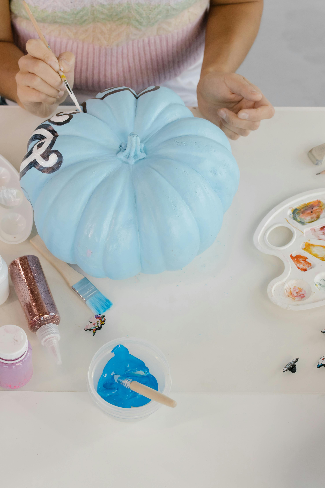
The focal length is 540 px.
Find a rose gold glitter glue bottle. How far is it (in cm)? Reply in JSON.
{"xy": [37, 302], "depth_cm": 72.7}
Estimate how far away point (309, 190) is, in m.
0.864
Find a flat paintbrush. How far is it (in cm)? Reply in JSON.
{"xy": [75, 280], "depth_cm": 77.2}
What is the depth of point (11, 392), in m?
0.694
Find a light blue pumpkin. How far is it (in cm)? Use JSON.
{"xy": [128, 183], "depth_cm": 69.5}
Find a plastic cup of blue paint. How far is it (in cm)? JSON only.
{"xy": [147, 358], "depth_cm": 70.1}
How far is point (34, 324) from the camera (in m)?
0.722
